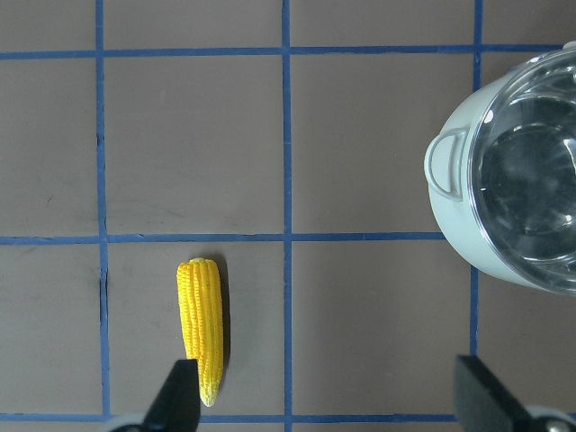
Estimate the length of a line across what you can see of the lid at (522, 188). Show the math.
Real size ~ 19.7 cm
Endpoints: (522, 69), (522, 275)
Size in the image = 275 - 69 = 206 px
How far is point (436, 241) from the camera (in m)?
0.534
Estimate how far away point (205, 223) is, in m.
0.539
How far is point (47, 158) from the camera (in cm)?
53.9
